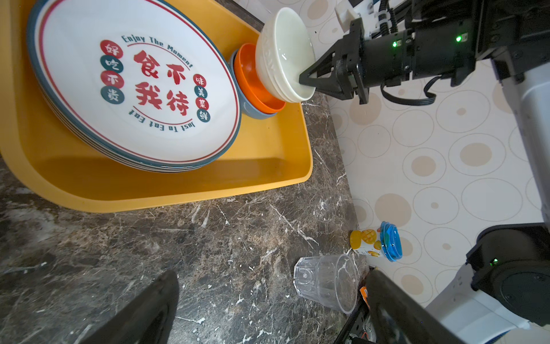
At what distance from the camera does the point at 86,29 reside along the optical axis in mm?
186

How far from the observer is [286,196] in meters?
0.401

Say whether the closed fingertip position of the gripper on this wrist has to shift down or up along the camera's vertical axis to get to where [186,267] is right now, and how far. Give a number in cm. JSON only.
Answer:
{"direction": "down", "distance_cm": 5.7}

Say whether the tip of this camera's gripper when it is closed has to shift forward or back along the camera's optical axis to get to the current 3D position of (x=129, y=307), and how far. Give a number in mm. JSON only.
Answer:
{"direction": "back", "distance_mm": 24}

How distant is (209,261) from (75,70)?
0.231 meters

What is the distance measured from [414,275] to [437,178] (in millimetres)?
296

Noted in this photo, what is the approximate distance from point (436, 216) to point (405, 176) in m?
0.134

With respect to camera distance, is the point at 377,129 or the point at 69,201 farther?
the point at 377,129

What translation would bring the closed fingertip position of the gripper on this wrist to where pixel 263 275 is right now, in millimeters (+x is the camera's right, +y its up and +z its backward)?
(-15, -106, -219)

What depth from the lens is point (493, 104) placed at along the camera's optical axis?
0.484m

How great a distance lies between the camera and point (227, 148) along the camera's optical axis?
0.253 m

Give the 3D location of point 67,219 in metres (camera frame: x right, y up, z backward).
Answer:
(-0.183, -0.039, -0.171)

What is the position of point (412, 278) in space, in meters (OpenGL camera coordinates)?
(0.444, -0.317, -0.613)

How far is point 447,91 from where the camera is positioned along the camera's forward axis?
53.9 cm

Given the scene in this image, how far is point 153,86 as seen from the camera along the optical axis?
0.223 m

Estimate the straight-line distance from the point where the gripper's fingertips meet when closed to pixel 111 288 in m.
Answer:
0.183

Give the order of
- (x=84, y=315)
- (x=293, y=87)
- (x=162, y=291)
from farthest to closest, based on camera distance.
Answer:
(x=293, y=87) → (x=84, y=315) → (x=162, y=291)

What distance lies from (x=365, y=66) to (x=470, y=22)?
0.101m

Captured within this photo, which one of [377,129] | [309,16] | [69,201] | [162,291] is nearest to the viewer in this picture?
[162,291]

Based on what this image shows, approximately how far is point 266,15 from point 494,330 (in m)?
0.701

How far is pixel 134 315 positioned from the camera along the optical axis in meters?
0.066

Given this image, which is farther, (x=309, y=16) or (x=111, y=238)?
(x=309, y=16)

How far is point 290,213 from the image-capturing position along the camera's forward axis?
398 millimetres

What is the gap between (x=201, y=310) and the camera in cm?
23.5

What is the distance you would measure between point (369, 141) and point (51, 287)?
0.756 meters

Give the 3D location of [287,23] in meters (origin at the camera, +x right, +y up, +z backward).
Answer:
(0.021, 0.201, -0.278)

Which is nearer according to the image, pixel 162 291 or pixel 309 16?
pixel 162 291
